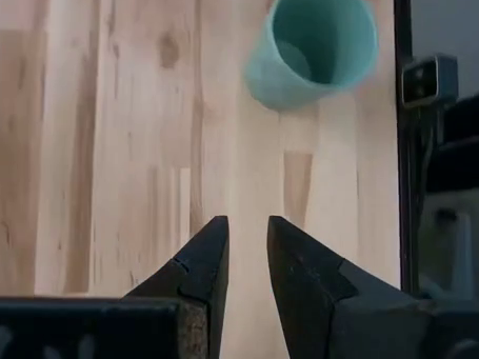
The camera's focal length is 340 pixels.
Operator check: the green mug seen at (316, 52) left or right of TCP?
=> Right.
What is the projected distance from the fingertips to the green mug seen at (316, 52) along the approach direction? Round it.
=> Roughly 25 cm.
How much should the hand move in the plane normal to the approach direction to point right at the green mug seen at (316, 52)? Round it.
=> Right 8 cm, then up 5 cm.
